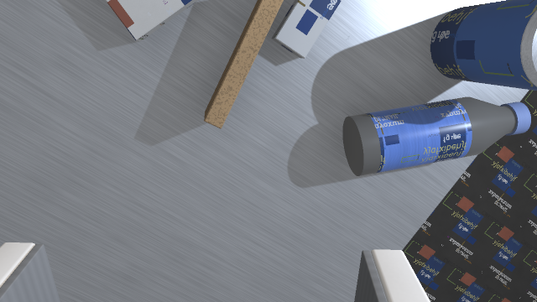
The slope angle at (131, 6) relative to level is 0°.
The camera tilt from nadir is 17°.
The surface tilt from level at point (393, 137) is 21°.
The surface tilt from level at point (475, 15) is 90°.
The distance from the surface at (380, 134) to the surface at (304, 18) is 115mm.
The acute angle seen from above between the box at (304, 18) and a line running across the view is 57°.
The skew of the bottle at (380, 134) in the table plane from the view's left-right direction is 8°.
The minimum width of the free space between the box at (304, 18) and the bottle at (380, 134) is 65mm.
